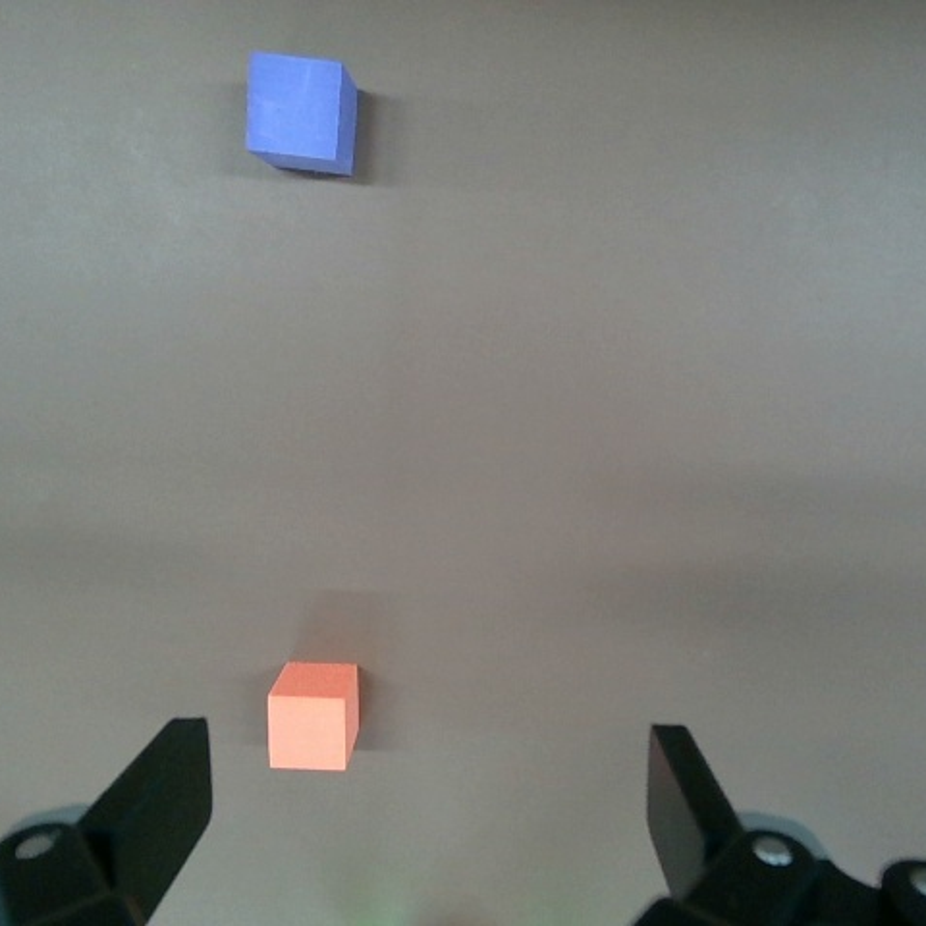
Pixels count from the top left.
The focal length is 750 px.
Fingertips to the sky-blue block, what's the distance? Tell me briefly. Around 448 millimeters to the sky-blue block.
